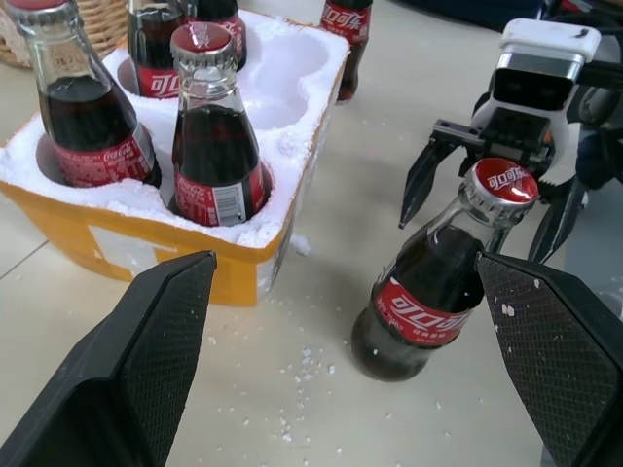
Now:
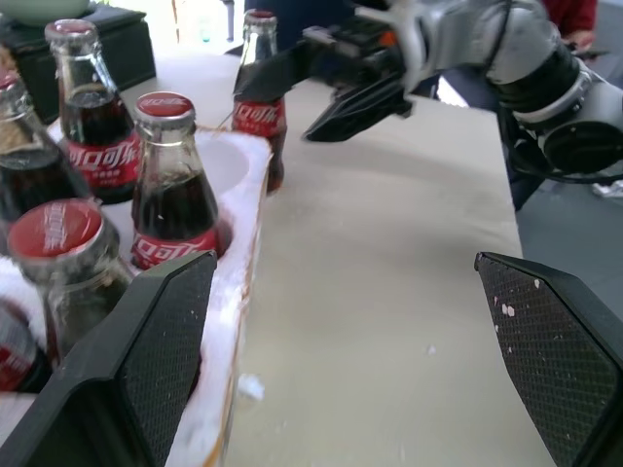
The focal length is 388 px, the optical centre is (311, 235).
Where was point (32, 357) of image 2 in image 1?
[150, 163]
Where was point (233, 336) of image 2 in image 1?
[297, 175]
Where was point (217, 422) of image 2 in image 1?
[278, 223]
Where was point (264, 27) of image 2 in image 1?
out of view
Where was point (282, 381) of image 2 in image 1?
[326, 247]
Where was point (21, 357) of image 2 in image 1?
[144, 159]
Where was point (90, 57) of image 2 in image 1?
out of view
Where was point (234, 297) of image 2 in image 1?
[301, 150]
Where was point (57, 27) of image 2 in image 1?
out of view
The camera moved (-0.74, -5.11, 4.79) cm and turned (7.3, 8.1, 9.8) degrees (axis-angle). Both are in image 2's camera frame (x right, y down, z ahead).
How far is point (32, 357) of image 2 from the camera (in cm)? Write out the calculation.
In image 1: (150, 163)
Lens distortion: small
Corrected for the turn = (150, 163) rotated by (-7.3, -8.1, -9.8) degrees = (77, 245)
Parallax in y = 245 - 357 = -112 px
Pixels from centre = 245 - 235 = 10 px
Depth = (focal length * move down - pixels from centre * move ahead) / parallax = (388 * (-5.11) - 10 * 4.79) / (-112) = (-1982.68 - 47.9) / (-112) = -2030.58 / (-112) = 18.1 cm
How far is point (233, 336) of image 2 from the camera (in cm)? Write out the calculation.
In image 1: (297, 175)
Lens distortion: small
Corrected for the turn = (297, 175) rotated by (-7.3, -8.1, -9.8) degrees = (236, 232)
Parallax in y = 232 - 336 = -104 px
Pixels from centre = 232 - 235 = -3 px
Depth = (focal length * move down - pixels from centre * move ahead) / parallax = (388 * (-5.11) - (-3) * 4.79) / (-104) = (-1982.68 - (-14.37)) / (-104) = -1968.31 / (-104) = 18.9 cm
